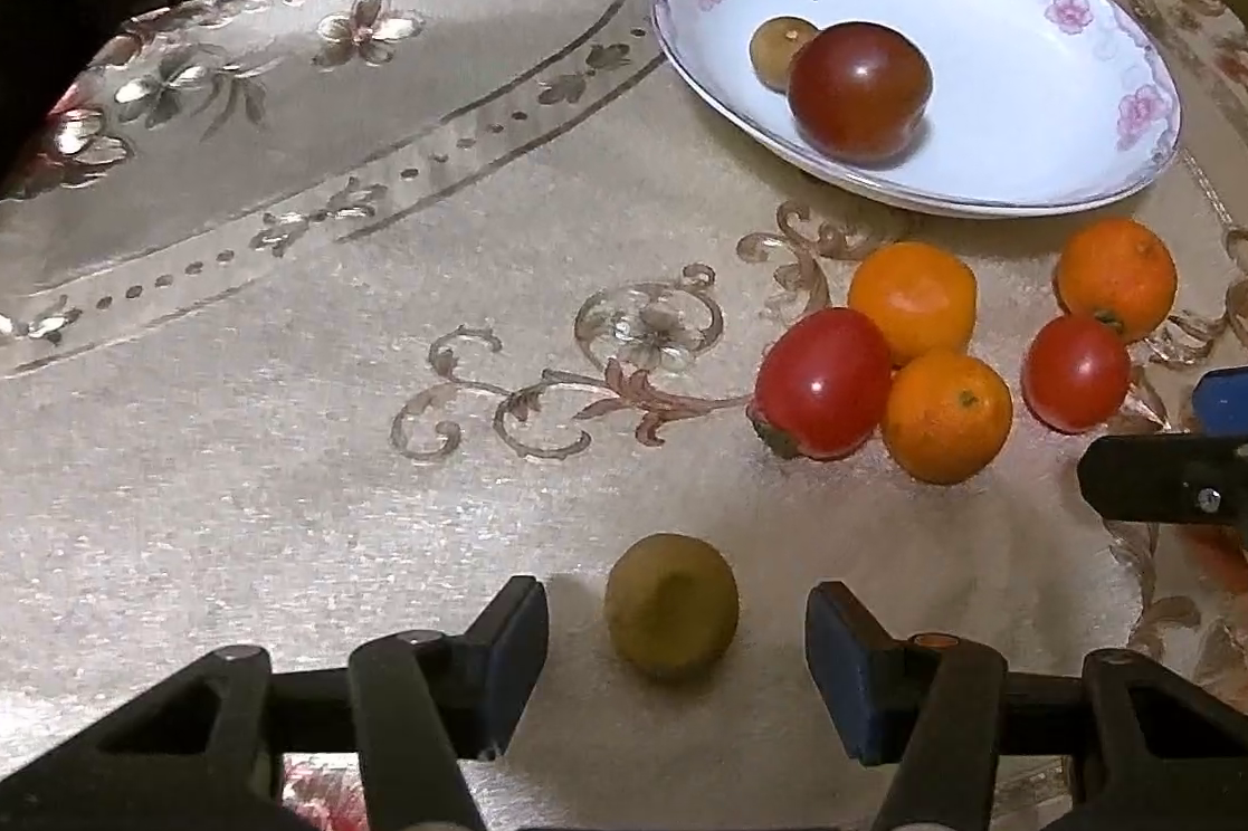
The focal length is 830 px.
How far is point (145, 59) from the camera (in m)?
0.267
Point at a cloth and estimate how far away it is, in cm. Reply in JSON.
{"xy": [294, 347], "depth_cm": 20.4}
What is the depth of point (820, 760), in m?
0.158
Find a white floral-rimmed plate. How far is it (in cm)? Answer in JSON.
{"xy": [1051, 111], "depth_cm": 26.3}
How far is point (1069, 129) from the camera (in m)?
0.257
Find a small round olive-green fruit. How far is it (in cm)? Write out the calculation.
Pixel: (673, 589)
Edges: (659, 679), (683, 535)
Span in pixels = √((683 - 659)² + (679 - 535)²) = 146 px
Real span ≈ 2.9 cm
Depth = focal length · real span / span in pixels = 830 · 2.9 / 146 = 16.5 cm
